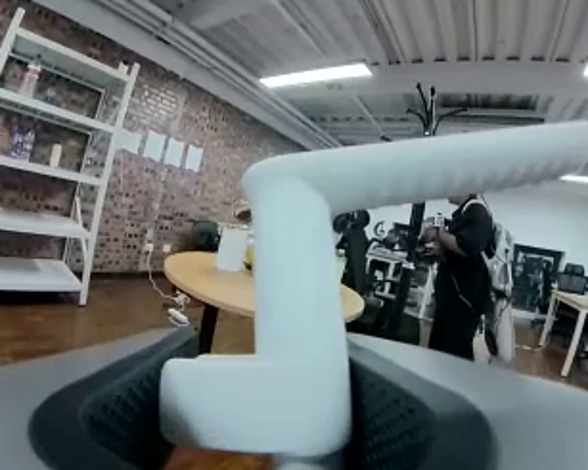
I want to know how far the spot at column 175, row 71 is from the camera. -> 2.74 metres
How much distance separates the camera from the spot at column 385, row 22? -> 2.21 metres
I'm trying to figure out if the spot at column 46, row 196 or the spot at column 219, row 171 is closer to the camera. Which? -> the spot at column 46, row 196
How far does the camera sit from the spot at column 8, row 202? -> 1.77 metres
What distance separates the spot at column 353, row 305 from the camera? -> 1.31 metres
